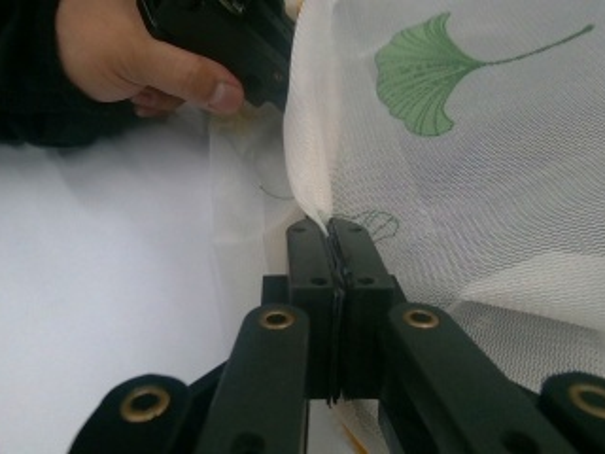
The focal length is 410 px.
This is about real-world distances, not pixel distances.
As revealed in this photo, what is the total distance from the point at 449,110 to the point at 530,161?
40 millimetres

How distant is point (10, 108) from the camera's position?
0.696 ft

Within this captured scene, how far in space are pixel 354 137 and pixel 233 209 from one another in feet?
0.275

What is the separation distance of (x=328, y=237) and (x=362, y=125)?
0.304 ft

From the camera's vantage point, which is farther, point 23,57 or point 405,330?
point 23,57

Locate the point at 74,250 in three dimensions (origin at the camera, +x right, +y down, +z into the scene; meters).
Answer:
(-0.119, 0.012, 0.209)

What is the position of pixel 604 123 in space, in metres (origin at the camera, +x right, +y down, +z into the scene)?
(0.121, -0.041, 0.167)

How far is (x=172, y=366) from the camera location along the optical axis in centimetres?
18.0

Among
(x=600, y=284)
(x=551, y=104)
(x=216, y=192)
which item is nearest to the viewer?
(x=600, y=284)

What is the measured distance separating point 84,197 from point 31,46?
0.081 m

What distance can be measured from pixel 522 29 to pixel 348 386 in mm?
191

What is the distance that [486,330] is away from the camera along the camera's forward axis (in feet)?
0.453

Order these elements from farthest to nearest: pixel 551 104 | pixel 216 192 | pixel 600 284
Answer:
pixel 216 192, pixel 551 104, pixel 600 284

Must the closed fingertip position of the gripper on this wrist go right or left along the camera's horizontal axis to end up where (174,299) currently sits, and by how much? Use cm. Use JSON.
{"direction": "left", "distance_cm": 6.8}

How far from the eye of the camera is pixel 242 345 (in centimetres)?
6.4

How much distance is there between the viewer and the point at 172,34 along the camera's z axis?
0.606 ft

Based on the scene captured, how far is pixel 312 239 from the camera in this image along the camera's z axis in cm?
9.6

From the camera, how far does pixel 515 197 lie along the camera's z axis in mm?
158

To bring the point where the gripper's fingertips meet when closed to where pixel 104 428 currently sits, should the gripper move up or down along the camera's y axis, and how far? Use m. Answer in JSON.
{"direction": "down", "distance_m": 0.020}

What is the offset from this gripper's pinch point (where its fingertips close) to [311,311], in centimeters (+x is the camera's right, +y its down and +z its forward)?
(-0.3, 0.9, -3.5)

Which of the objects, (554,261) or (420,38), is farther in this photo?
(420,38)

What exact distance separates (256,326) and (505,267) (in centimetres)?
10.4

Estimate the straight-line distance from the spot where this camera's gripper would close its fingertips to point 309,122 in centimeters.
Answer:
4.5

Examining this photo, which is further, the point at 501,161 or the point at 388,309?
the point at 501,161

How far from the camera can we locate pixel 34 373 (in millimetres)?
170

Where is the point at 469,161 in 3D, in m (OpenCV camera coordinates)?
(0.068, -0.027, 0.169)

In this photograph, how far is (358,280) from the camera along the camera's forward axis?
0.259 feet
